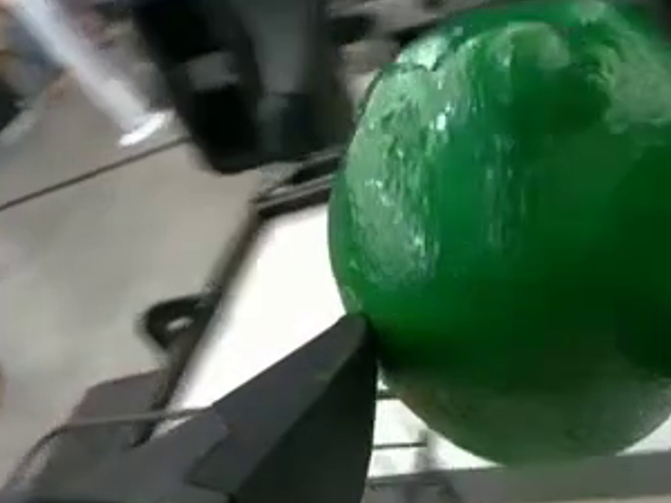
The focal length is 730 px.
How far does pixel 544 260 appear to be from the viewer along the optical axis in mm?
87

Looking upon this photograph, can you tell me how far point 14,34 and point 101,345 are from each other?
100.73 inches

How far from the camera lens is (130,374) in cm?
247.6

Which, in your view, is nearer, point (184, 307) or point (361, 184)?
point (361, 184)

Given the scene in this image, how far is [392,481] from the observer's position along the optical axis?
1.503 feet

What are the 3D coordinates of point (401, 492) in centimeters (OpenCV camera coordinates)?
(4.2, 14.7, 44.8)

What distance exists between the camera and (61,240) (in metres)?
3.675

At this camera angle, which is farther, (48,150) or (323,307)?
(48,150)

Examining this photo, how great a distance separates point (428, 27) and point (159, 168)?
3.580 m

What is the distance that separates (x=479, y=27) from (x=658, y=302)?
1.71 inches

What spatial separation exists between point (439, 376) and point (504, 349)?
0.035ft

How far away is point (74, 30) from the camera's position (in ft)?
12.618

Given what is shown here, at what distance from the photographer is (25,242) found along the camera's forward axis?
391.7cm

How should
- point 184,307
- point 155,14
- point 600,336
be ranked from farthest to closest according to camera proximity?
point 184,307 → point 155,14 → point 600,336

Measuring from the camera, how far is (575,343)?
0.294 feet

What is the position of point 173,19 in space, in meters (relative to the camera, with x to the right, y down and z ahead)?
(-0.044, -0.065, 0.212)

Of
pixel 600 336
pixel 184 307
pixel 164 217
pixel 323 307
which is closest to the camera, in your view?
pixel 600 336

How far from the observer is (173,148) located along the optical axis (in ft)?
12.292

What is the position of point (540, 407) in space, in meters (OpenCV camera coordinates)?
(0.028, 0.021, 0.096)

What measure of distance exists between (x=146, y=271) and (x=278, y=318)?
93.15 inches

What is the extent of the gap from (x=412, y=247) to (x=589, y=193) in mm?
24

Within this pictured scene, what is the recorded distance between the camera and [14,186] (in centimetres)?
458.9

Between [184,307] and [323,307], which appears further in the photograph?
[184,307]
